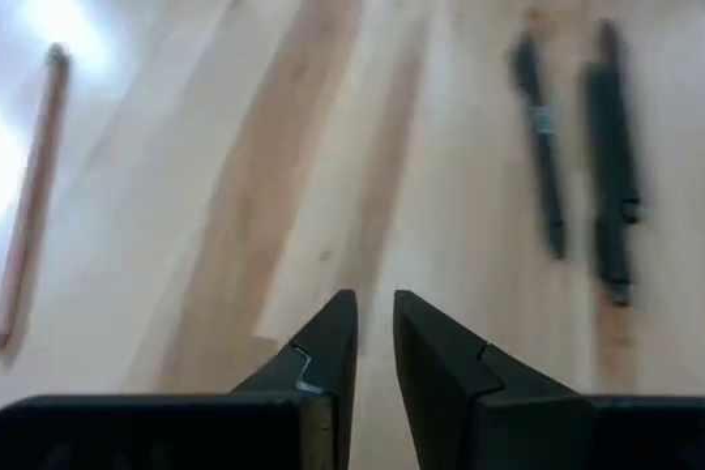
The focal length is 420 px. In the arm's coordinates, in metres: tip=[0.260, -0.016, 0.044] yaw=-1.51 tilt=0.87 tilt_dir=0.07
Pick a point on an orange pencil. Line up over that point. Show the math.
Orange pencil: at (29, 208)
Where the gripper would land: (373, 362)
Error right in the image ≈ -0.155 m
Error up in the image ≈ 0.070 m
Image right, in the arm's axes = (cos(yaw), sin(yaw)) = (cos(-1.51), sin(-1.51)) = (0.061, -0.998)
Image up, in the arm's axes = (-sin(yaw), cos(yaw)) = (0.998, 0.061)
Move = error right × image right + error up × image up = -0.155 × (0.061, -0.998) + 0.070 × (0.998, 0.061) = (0.060, 0.159) m
Goal = tip + move = (0.260, -0.016) + (0.060, 0.159) = (0.320, 0.143) m
Length of the move = √(0.060² + 0.159²) = 0.170 m
Lined up already (within 0.02 m)? 0.170 ≥ 0.02, so no
